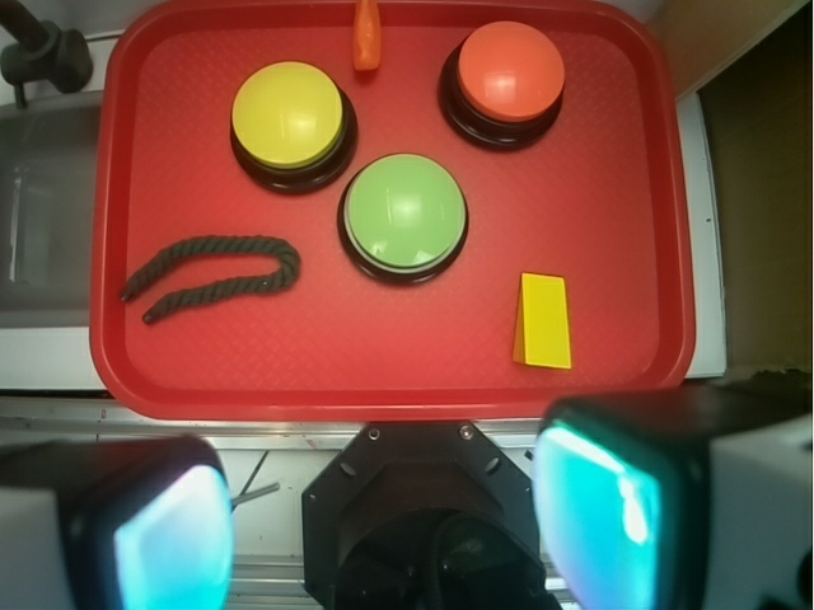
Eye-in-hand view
Side to side, the width of the pale green button at (405, 212) is about 8 centimeters.
Along the camera's viewing axis, the yellow button at (288, 118) is 26 centimeters out.
The orange button at (510, 71) has a depth from the camera of 27 centimeters.
